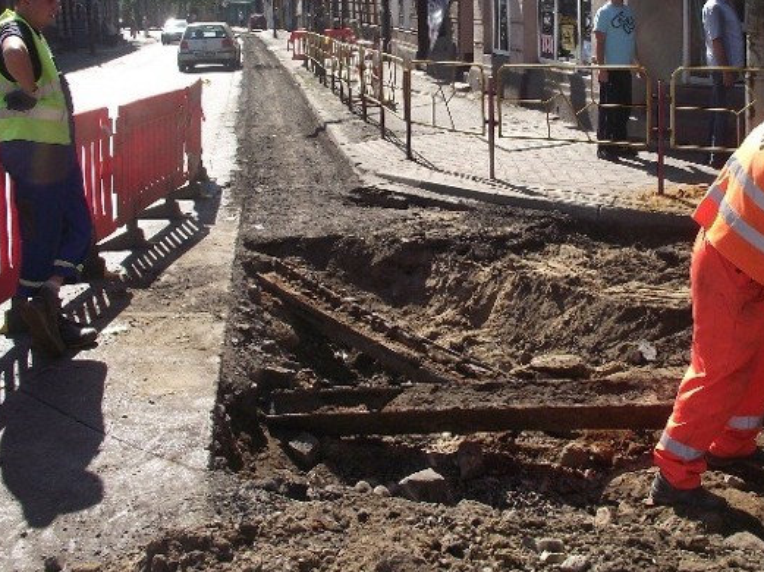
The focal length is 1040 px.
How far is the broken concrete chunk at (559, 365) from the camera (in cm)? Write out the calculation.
Opposite edges: (528, 365), (590, 367)
Real size ~ 35.2 cm
Size in pixels = sqrt((590 - 528)**2 + (367 - 365)**2) = 62 px
Depth = focal length * real size / size in pixels = 1040 * 35.2 / 62 = 590.5 cm
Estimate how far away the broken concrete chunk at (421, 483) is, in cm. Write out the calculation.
Opposite edges: (397, 485), (449, 485)
Real size ~ 21.5 cm
Size in pixels = 449 - 397 = 52 px
Depth = focal length * real size / size in pixels = 1040 * 21.5 / 52 = 430.0 cm
